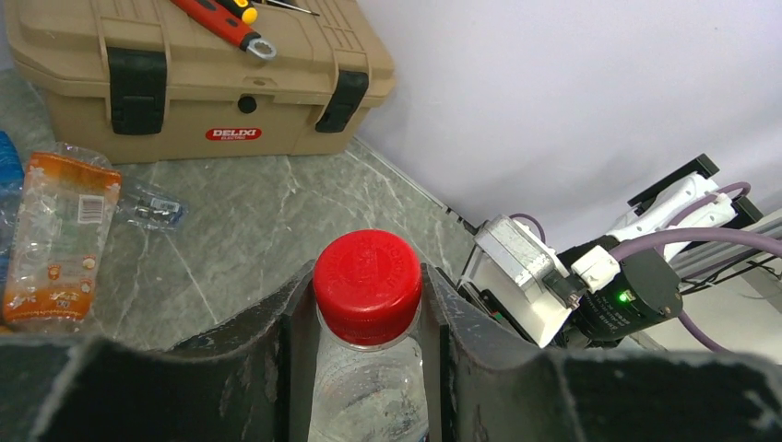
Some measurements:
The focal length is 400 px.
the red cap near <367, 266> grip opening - 3.2 cm
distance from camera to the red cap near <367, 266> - 12.2 cm
